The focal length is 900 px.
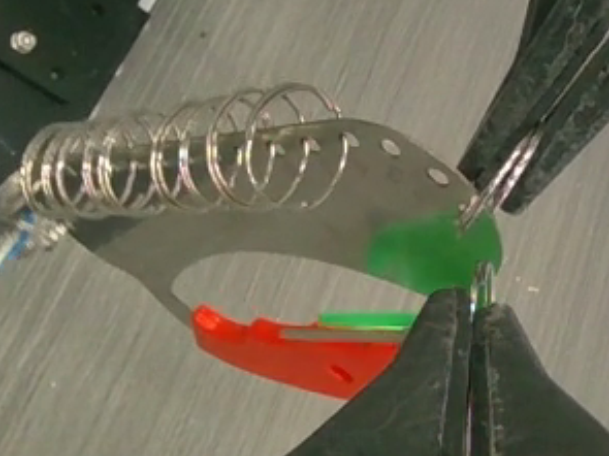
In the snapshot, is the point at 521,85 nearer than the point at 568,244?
Yes

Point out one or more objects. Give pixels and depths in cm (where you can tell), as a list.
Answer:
- green key (434, 248): 16.1 cm
- keyring (223, 170)

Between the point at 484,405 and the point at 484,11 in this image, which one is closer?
the point at 484,405

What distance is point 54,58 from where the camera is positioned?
461 millimetres

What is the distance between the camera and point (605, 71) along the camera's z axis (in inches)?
5.32

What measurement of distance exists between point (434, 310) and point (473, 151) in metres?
0.034

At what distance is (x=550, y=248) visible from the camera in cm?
66.6

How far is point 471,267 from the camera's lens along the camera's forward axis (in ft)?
0.520

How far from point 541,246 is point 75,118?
0.353 metres

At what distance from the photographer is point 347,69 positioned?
1.870 feet

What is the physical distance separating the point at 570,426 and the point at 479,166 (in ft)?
0.230

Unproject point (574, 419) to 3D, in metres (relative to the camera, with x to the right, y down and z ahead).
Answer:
(0.027, 0.020, 0.087)

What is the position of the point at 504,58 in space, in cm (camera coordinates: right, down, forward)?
(15.0, -12.7, 65.3)

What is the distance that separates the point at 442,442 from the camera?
0.084 metres

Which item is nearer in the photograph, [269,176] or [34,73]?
[269,176]

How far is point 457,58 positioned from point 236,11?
17.5cm

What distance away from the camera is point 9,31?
17.66 inches

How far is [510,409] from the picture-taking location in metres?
0.090
